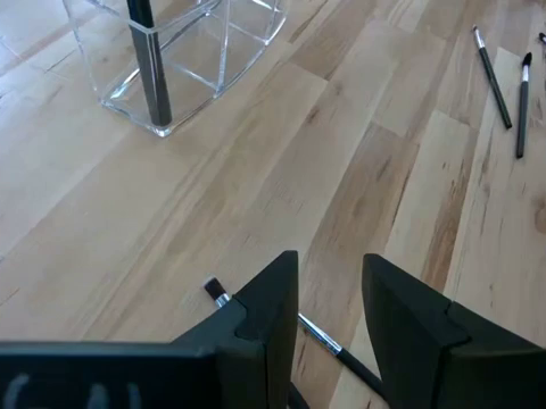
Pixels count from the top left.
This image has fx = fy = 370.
What's the left-right separation from the fingertips to the thin black-handled makeup brush at pixel <477, 33> (metres)? Count right as positive.

0.17

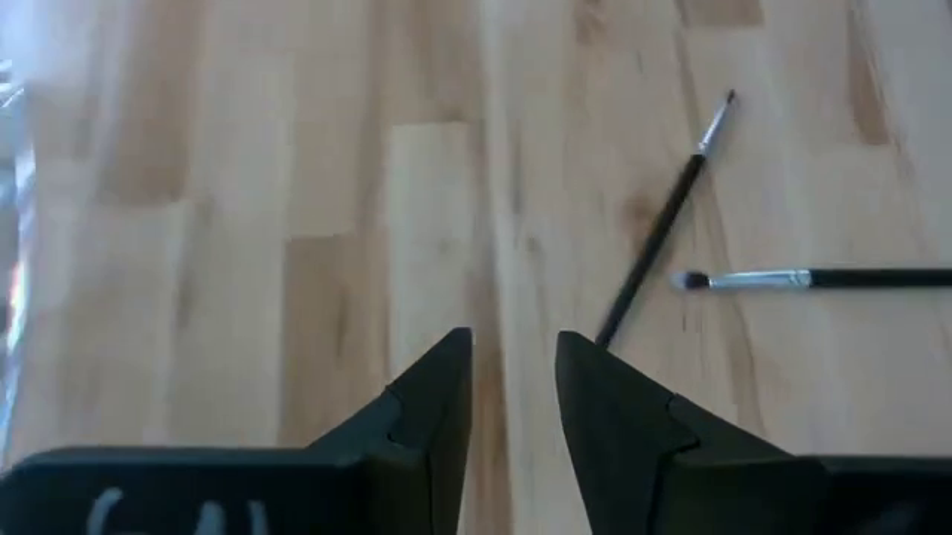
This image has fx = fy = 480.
What's the left-right separation from the fingertips to the thin dark makeup brush at pixel <652, 245> (metres)? Positive means right.

0.06

